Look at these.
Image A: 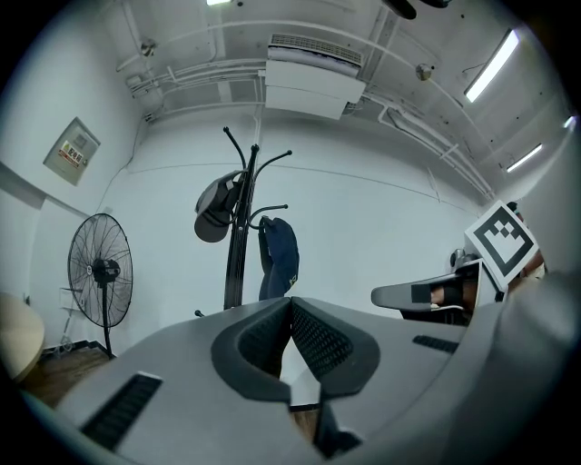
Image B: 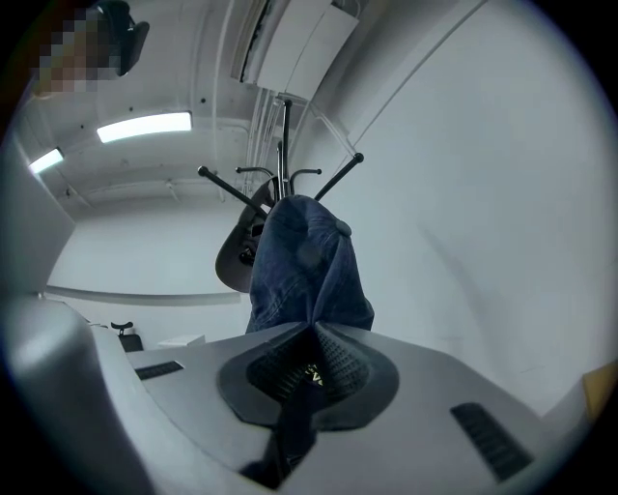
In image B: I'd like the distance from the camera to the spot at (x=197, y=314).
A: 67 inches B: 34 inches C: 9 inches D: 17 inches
A
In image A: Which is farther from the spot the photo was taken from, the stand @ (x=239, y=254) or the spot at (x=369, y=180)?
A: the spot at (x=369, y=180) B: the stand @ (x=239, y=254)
A
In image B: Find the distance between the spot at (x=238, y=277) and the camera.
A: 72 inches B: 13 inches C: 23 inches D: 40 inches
B
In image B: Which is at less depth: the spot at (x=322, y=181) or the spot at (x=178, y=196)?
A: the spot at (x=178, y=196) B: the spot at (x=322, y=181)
B
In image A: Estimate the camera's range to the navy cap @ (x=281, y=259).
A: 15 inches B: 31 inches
A
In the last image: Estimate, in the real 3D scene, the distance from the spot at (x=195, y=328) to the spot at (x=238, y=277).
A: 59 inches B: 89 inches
B
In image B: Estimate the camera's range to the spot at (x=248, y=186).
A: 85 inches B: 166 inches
A
